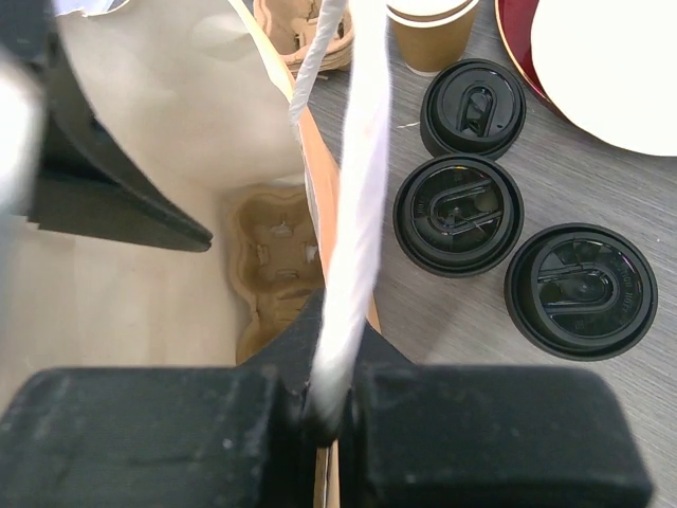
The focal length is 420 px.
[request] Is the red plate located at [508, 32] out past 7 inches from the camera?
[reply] Yes.
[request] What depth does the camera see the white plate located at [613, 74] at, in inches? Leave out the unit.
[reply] 13.8
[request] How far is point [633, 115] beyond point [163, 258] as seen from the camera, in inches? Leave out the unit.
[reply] 2.7
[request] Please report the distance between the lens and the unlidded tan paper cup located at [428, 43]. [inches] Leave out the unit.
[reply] 13.8
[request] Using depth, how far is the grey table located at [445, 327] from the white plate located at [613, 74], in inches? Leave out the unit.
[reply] 10.3
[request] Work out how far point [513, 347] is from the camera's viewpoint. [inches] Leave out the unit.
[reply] 13.8
